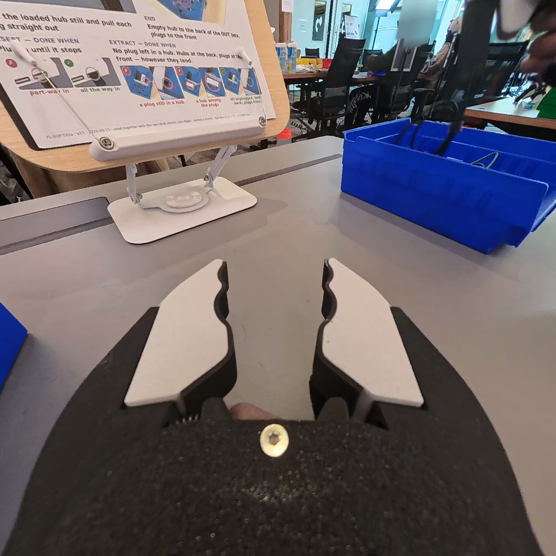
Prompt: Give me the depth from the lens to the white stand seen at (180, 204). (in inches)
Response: 15.5 in

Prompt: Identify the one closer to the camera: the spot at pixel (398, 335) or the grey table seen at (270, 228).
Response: the spot at pixel (398, 335)

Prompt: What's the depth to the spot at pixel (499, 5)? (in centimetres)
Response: 26.8 cm

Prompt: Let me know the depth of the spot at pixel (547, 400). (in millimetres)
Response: 186 mm

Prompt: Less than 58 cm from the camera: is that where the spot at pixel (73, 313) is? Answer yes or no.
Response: yes

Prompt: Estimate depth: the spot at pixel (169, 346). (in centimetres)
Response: 7.5 cm

